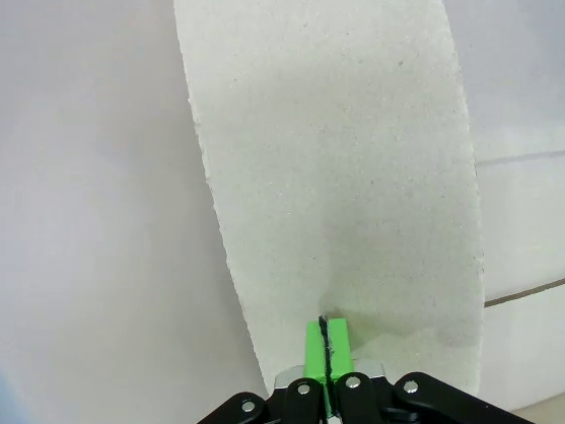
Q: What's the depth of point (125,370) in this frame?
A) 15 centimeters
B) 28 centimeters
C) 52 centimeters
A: B) 28 centimeters
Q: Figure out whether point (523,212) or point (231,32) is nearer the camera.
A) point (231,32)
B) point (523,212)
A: A) point (231,32)
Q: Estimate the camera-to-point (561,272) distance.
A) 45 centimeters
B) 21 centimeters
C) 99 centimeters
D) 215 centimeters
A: B) 21 centimeters
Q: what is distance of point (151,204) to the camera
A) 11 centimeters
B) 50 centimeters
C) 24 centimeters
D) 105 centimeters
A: C) 24 centimeters
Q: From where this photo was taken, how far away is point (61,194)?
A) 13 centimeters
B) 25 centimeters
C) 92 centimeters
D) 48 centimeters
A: B) 25 centimeters
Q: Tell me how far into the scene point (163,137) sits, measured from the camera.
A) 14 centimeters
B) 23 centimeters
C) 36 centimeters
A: B) 23 centimeters
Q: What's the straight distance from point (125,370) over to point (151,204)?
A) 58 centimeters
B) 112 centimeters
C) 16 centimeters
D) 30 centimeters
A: C) 16 centimeters
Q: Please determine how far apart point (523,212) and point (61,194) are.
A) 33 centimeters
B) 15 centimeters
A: A) 33 centimeters
